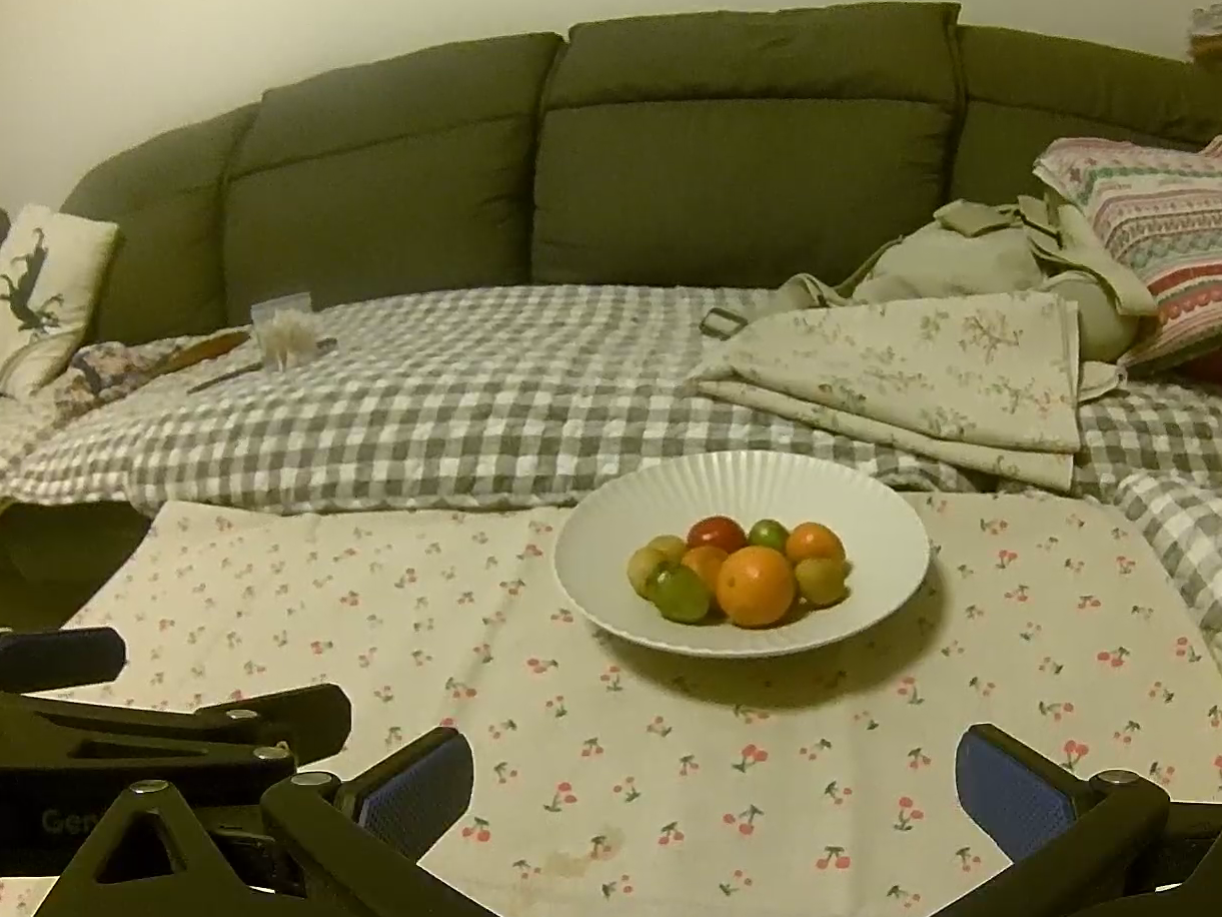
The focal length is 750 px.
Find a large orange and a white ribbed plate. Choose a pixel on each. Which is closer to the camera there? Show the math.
Large orange: pixel (756, 586), depth ≈ 37.4 cm
White ribbed plate: pixel (617, 518), depth ≈ 46.1 cm
Compare the depths: 37.4 < 46.1
Answer: large orange
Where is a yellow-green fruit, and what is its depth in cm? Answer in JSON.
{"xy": [823, 581], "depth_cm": 38.8}
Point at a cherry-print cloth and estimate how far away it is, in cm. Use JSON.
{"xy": [656, 794], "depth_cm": 31.5}
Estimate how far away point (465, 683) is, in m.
0.376
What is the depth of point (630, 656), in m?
0.395
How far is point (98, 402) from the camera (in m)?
0.731
